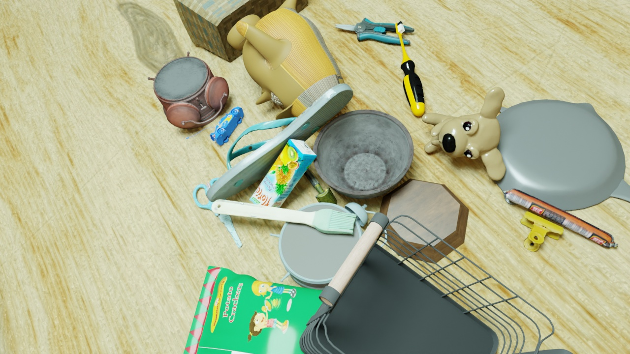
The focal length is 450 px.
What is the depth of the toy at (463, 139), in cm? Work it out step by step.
Edges: (496, 87), (496, 180)
Real size parallel to the image plane ≈ 13.8 cm
Apparent size = 180 - 87 = 93 px
Distance from the camera = focal length · real size / apparent size = 450 · 13.8 / 93 = 66.8 cm
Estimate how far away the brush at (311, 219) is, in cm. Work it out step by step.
Edges: (210, 210), (355, 223)
Real size parallel to the image plane ≈ 20.6 cm
Apparent size = √((355 - 210)² + (223 - 210)²) = 146 px
Distance from the camera = focal length · real size / apparent size = 450 · 20.6 / 146 = 63.5 cm
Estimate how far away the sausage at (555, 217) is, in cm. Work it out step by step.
Edges: (506, 191), (617, 244)
Real size parallel to the image plane ≈ 16.7 cm
Apparent size = √((617 - 506)² + (244 - 191)²) = 123 px
Distance from the camera = focal length · real size / apparent size = 450 · 16.7 / 123 = 61.1 cm
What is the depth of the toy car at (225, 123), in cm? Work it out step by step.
Edges: (240, 107), (215, 142)
Real size parallel to the image plane ≈ 7.4 cm
Apparent size = √((240 - 215)² + (142 - 107)²) = 43 px
Distance from the camera = focal length · real size / apparent size = 450 · 7.4 / 43 = 77.4 cm
